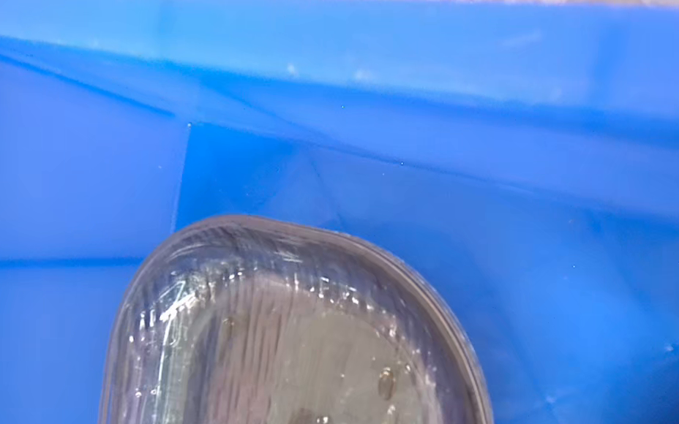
Input: Guess how far pixel (58, 241) is from the lens. Use mm. Digits only.
Output: 185
Input: Pixel (647, 330) is how far from the camera in mm? Digits only.
Output: 129
Input: What depth does the camera see pixel (531, 217) at in mm? Digits only.
Output: 148
